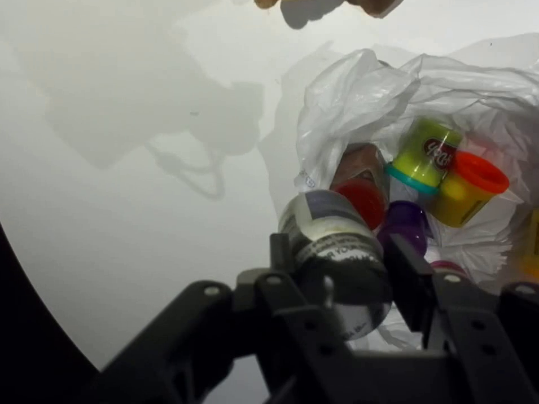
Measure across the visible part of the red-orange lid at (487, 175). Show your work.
Actual span ≈ 4.9 cm
Opposite edges: (454, 159), (508, 186)
Span in the image = √((508 − 454)² + (186 − 159)²) = 60 px
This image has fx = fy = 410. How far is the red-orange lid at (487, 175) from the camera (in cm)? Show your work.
Distance = focal length × actual span ÷ span in the image = 410 × 4.9 ÷ 60 = 33.5 cm
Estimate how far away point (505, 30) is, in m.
0.339
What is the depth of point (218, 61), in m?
0.414
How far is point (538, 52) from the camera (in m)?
0.339
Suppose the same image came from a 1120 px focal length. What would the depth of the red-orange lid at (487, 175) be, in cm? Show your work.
Distance = focal length × actual span ÷ span in the image = 1120 × 4.9 ÷ 60 = 91.5 cm
